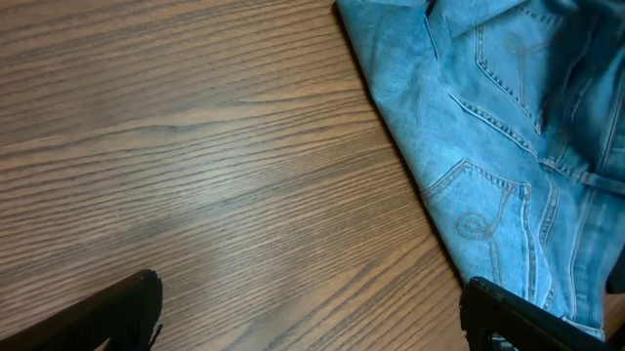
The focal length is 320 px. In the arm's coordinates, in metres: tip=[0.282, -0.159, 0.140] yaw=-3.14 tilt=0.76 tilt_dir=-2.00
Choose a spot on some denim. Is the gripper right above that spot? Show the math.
Denim: at (493, 72)
Where the gripper would land: (235, 262)
Offset right in the image ≈ 0.258 m
Offset up in the image ≈ 0.197 m
Image right, in the arm's axes = (cos(yaw), sin(yaw)) = (cos(-3.14), sin(-3.14)) = (-1.000, -0.002)
Image up, in the arm's axes = (-sin(yaw), cos(yaw)) = (0.002, -1.000)
Move = offset right × image right + offset up × image up = 0.258 × (-1.000, -0.002) + 0.197 × (0.002, -1.000) = (-0.258, -0.198) m
New position = tip + move = (0.282, -0.159) + (-0.258, -0.198) = (0.024, -0.357) m
Distance to move = √((-0.258)² + (-0.198)²) = 0.325 m
Lined up (within 0.02 m)? 0.325 ≥ 0.02, so no
